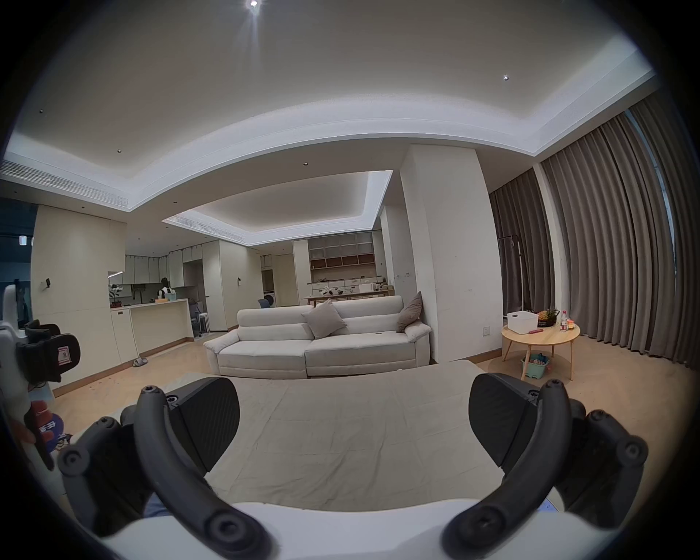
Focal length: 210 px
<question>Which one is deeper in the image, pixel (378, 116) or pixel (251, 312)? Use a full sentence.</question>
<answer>When pixel (251, 312) and pixel (378, 116) are compared by camera distance, the farther is pixel (251, 312).</answer>
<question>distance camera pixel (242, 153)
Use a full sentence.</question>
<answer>From the lens, pixel (242, 153) is about 1.73 m away.</answer>
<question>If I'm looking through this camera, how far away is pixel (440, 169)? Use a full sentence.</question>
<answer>Pixel (440, 169) appears at a camera distance of 1.82 m.</answer>
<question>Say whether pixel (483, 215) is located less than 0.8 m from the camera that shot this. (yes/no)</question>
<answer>No.</answer>
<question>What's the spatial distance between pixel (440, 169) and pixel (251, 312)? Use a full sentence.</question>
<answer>Pixel (251, 312) lies at a distance from pixel (440, 169) of about 3.00 m.</answer>
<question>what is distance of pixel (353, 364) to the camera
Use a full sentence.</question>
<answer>The camera sees pixel (353, 364) at a depth of 2.03 m.</answer>
